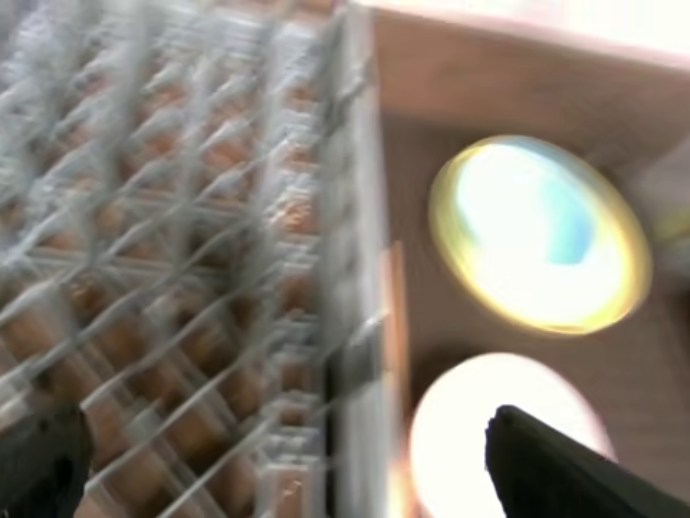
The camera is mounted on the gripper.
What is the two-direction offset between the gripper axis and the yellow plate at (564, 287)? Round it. right by 24cm, then down by 12cm
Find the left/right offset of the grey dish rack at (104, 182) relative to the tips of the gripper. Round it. left by 13cm
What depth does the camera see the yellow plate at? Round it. 40cm
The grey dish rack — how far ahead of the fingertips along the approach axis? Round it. 25cm
